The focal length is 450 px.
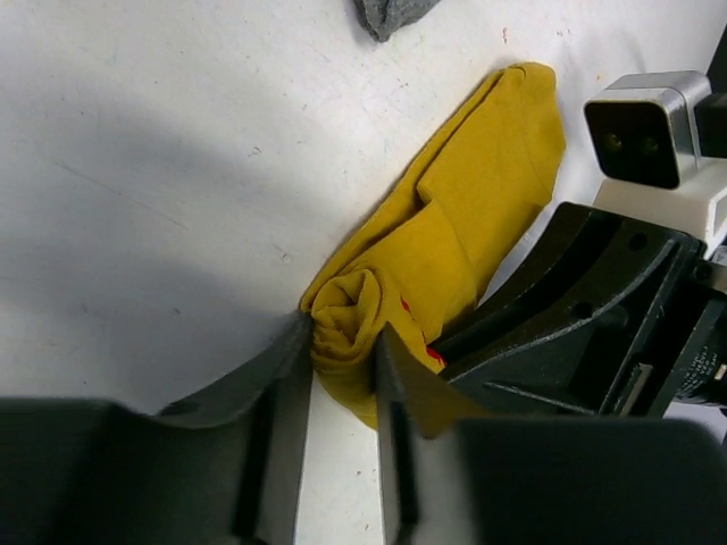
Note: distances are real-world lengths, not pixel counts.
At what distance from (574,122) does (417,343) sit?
0.173 m

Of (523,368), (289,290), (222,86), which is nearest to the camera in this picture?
(222,86)

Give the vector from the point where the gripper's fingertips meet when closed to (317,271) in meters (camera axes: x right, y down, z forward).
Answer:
(-0.009, -0.019, 0.002)

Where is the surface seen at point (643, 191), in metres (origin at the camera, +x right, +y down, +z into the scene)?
(0.127, -0.038, 0.198)

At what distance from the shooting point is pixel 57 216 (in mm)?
94

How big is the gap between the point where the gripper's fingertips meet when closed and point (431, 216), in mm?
54

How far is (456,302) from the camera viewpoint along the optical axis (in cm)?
19.1

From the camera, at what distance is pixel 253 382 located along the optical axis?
0.297ft

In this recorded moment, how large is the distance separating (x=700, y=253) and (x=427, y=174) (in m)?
0.109

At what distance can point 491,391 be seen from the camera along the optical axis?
6.94 inches

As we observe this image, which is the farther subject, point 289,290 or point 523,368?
point 523,368

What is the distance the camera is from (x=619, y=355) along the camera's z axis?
0.564 ft

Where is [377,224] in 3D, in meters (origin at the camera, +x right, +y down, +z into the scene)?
(0.006, -0.018, 0.160)

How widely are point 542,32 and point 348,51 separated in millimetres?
118

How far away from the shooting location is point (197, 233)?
117mm

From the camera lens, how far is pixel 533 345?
17.1 centimetres

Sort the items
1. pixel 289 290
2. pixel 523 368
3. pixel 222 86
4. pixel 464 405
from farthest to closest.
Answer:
pixel 523 368 > pixel 289 290 > pixel 222 86 > pixel 464 405

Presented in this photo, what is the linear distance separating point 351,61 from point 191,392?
0.105m

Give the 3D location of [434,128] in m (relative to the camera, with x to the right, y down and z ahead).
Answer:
(0.028, -0.056, 0.170)

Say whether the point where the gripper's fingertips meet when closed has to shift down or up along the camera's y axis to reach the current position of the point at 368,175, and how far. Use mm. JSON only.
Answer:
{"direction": "up", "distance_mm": 52}

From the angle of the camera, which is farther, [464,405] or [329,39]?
[329,39]

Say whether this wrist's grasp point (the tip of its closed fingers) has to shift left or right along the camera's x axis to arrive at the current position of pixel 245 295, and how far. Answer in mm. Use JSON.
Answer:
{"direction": "left", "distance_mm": 29}

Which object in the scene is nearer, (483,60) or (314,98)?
(314,98)

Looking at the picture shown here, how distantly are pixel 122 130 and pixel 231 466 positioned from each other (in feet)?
0.248

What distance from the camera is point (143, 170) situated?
0.104 metres

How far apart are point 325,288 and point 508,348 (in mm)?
76

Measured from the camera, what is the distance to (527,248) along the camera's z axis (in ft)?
0.841
